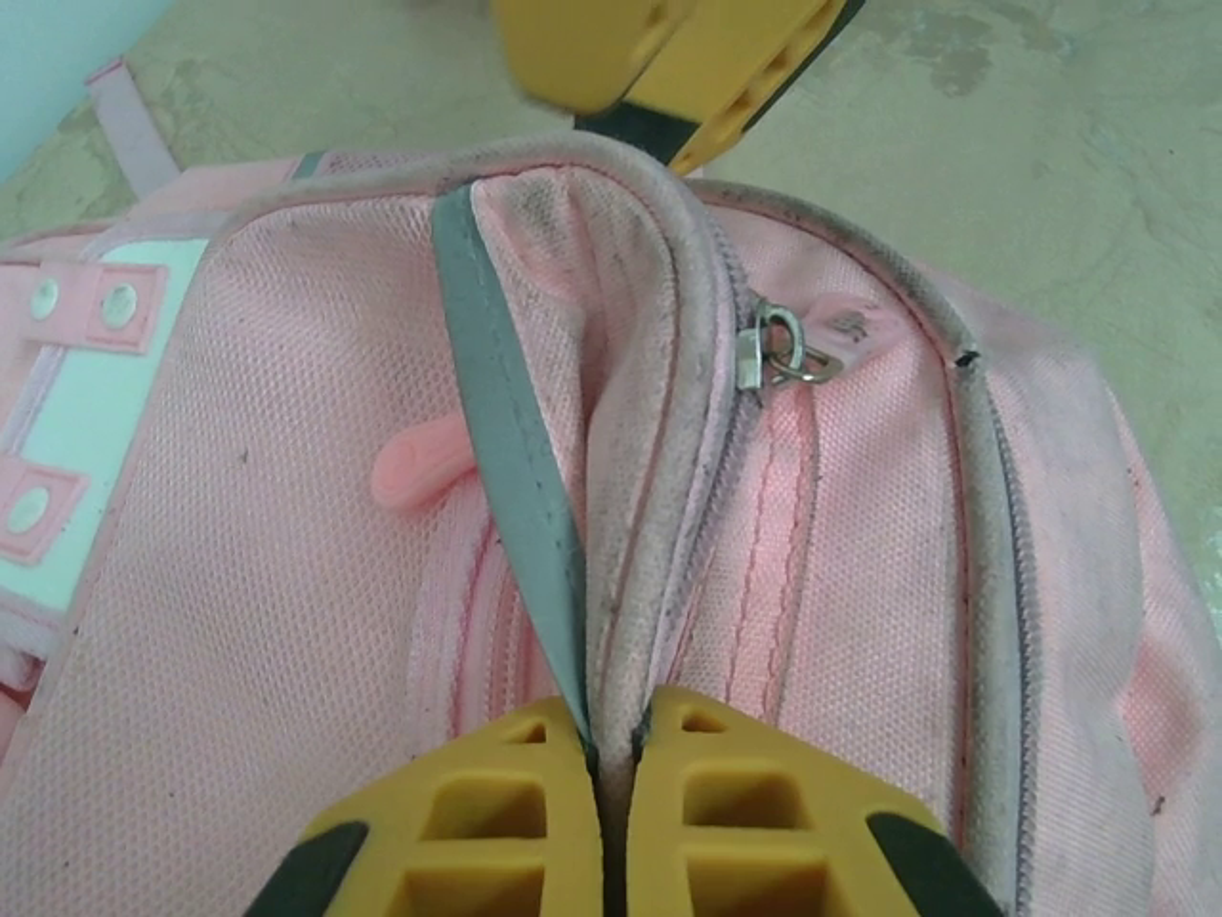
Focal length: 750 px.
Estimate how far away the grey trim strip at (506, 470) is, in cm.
10.7
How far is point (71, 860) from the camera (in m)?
0.126
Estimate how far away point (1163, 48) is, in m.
0.348
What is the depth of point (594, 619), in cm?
8.7
